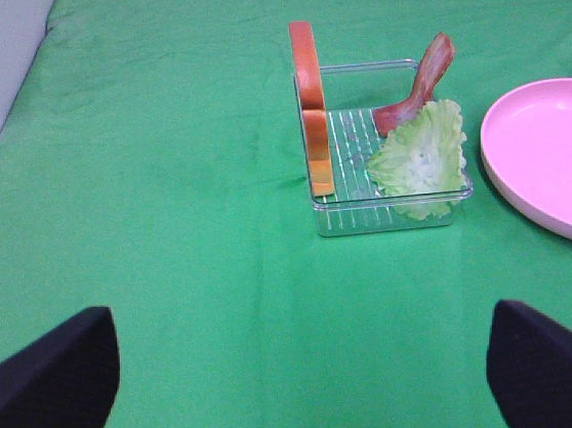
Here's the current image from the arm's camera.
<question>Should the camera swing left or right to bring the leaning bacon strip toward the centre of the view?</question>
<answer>right</answer>
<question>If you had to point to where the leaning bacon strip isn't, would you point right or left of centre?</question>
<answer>left</answer>
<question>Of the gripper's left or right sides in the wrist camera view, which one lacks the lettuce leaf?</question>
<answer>left</answer>
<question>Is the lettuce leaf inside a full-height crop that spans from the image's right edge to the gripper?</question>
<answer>yes</answer>
